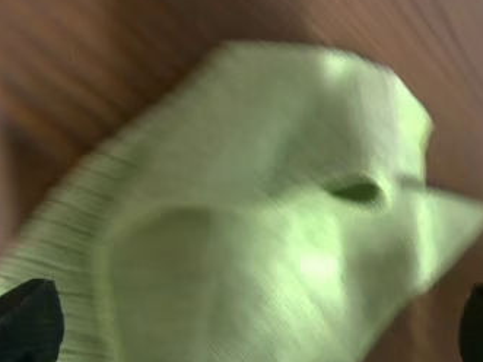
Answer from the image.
<question>Compute the distance along the gripper's forward axis from the finger tips to the cloth at (242, 237). Tell me briefly.</question>
<answer>About 11.8 cm, forward only.</answer>
<question>State the lateral offset of the cloth at (242, 237) with respect to the gripper tips. Tell me briefly.</question>
<answer>0.7 cm to the left.</answer>
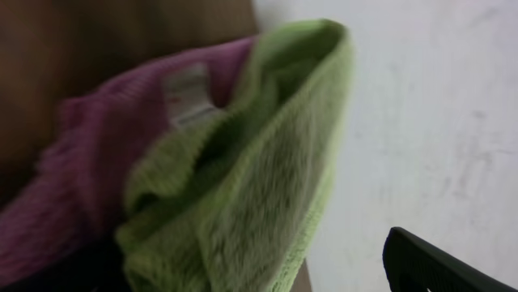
<question>Compute the distance along the gripper's forward axis from the finger tips to the small white tag. Tell me briefly.</question>
<answer>About 2.6 cm, forward only.</answer>
<question>State the lateral offset of the cloth at (63, 212) with respect to the gripper tips. Tell me briefly.</question>
<answer>5.9 cm to the left.</answer>
